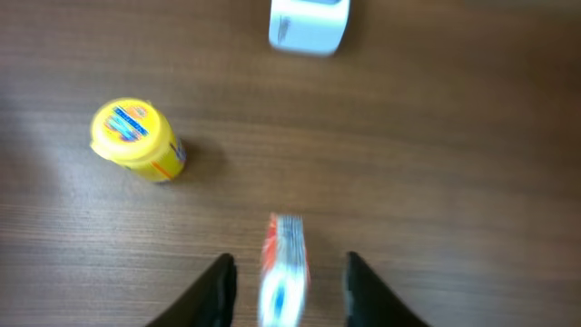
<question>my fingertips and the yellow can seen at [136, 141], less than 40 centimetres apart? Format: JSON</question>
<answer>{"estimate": true}</answer>
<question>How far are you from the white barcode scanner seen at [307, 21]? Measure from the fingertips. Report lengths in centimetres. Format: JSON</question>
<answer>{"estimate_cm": 30.9}</answer>
